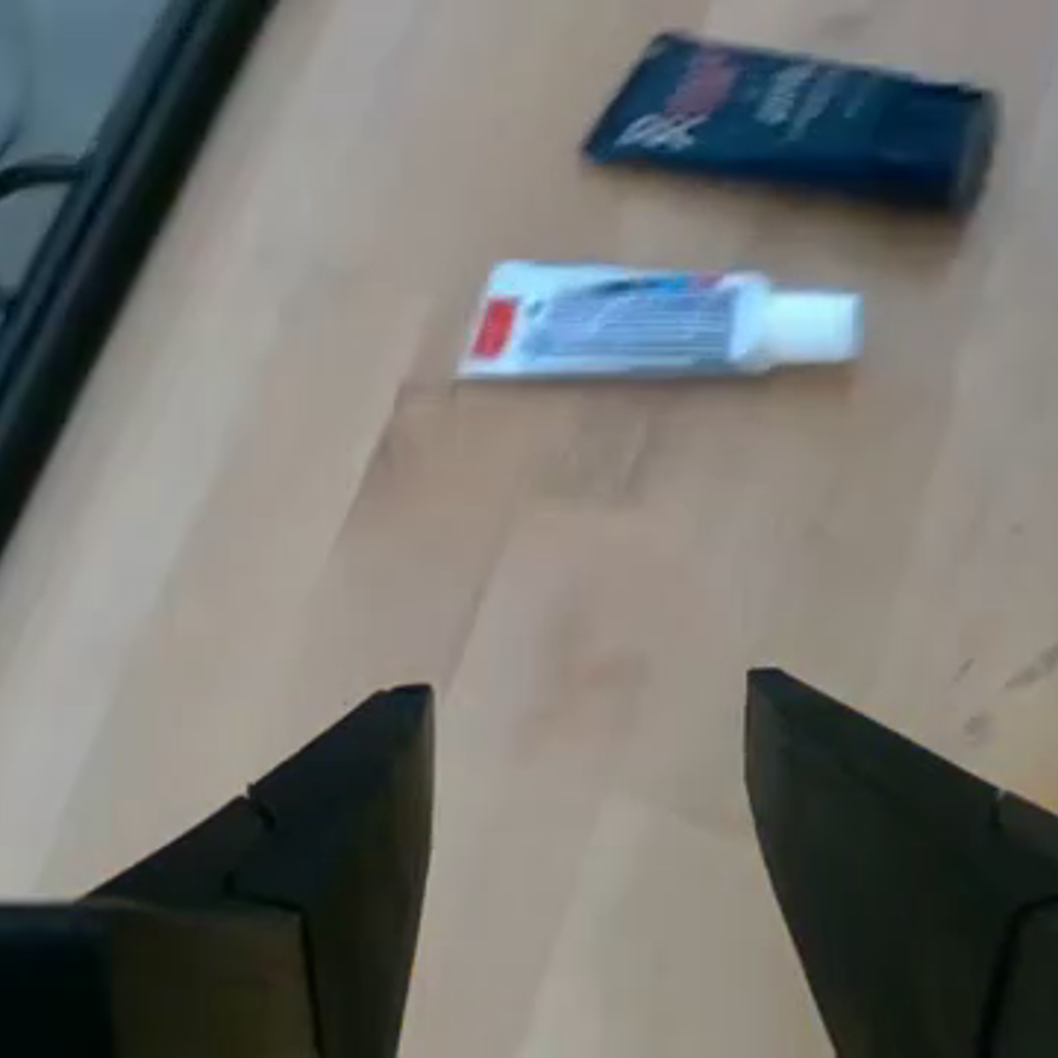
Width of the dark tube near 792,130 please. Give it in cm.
Best guess: 3.4 cm.
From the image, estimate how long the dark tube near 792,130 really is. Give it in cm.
About 10.5 cm.
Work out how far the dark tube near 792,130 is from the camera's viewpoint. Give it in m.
That's 0.235 m.
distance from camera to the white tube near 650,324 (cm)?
Maybe 23.5 cm.
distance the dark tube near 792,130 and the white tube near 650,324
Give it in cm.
~6.0 cm
